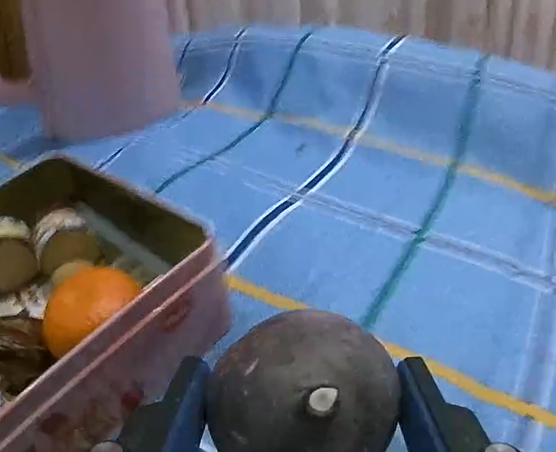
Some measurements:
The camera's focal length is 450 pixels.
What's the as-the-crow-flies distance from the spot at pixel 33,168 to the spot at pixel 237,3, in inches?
33.2 inches

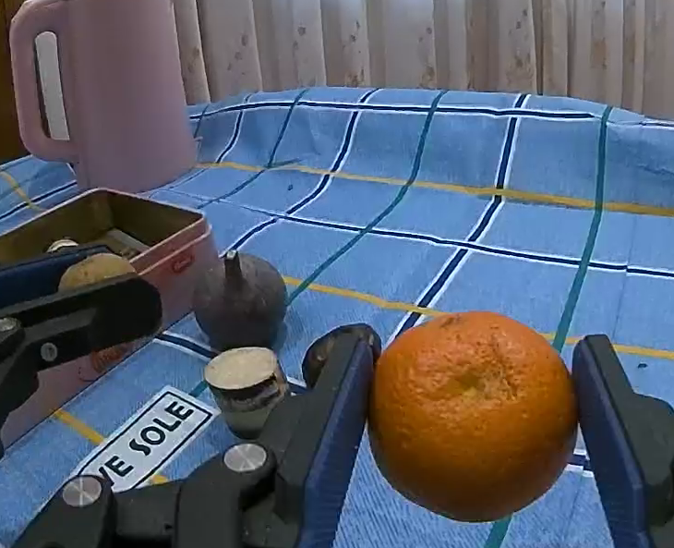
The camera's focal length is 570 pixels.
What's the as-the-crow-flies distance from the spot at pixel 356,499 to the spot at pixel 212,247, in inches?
7.7 inches

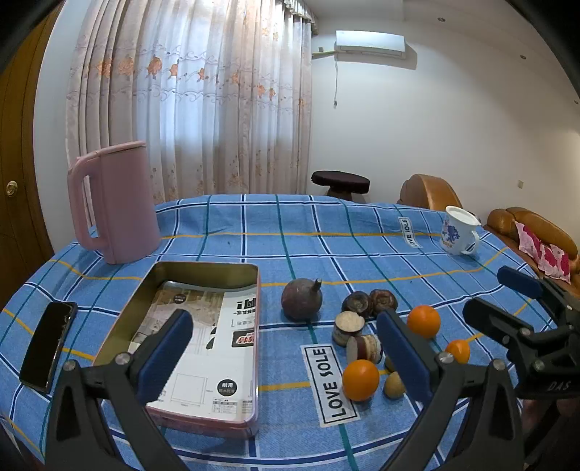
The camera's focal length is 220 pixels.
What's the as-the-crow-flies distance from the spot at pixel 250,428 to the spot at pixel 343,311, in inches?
7.3 inches

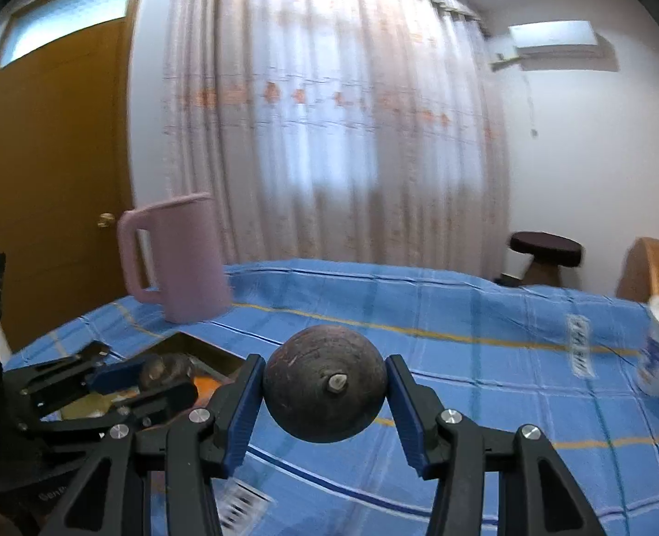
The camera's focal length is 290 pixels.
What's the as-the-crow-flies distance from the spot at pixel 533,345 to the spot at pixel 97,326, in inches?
27.5 inches

